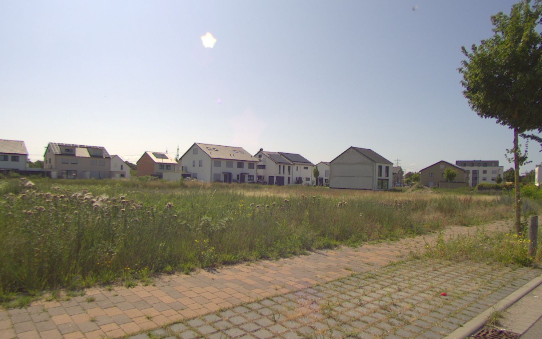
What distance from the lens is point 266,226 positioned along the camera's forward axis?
733cm

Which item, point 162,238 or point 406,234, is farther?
point 406,234

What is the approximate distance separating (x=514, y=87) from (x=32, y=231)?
34.4ft

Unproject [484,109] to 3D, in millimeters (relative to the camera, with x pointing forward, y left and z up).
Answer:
(9747, -5492, 1474)

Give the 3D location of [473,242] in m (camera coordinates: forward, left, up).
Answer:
(8.14, -4.41, -1.54)

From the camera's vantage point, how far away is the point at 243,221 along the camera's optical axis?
6.96m

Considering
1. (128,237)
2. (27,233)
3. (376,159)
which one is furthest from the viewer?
(376,159)

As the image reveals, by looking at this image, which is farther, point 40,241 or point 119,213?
point 119,213

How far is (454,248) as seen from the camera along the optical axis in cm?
792

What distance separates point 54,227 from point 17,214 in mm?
949

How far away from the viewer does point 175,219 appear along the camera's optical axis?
21.8 ft

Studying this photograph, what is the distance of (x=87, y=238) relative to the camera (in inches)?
193

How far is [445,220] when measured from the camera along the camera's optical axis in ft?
40.4

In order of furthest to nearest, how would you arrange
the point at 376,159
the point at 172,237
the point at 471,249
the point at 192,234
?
1. the point at 376,159
2. the point at 471,249
3. the point at 192,234
4. the point at 172,237

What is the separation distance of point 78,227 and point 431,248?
686 centimetres

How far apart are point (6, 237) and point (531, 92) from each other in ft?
35.0

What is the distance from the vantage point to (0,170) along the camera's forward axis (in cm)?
7129

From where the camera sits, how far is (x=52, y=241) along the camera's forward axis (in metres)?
4.49

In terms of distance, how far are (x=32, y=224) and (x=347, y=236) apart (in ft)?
21.4

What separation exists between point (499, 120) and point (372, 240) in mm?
4202

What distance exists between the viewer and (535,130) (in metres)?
8.82

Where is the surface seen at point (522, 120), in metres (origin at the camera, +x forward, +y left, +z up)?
(8.82, -5.83, 1.08)
